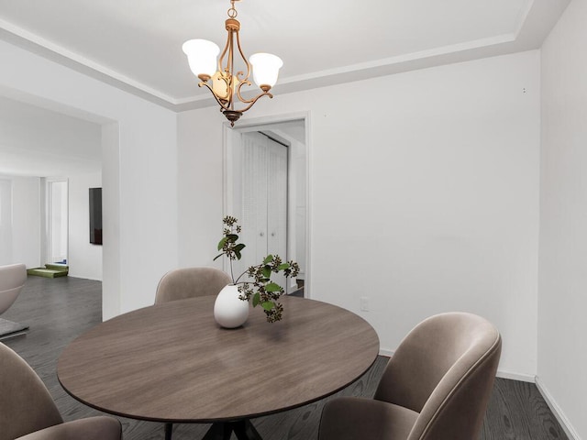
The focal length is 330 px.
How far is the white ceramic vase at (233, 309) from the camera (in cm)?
138.7
